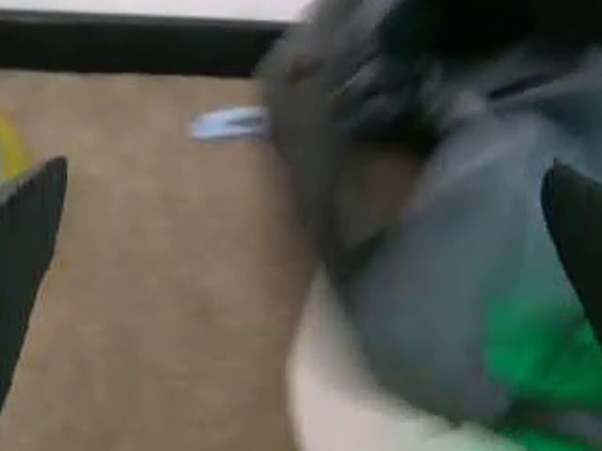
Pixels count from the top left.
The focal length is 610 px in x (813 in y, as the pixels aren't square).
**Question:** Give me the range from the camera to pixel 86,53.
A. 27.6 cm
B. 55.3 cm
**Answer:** B

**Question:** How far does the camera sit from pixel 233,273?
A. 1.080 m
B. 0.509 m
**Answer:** B

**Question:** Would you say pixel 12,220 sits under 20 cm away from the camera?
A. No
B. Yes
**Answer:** B

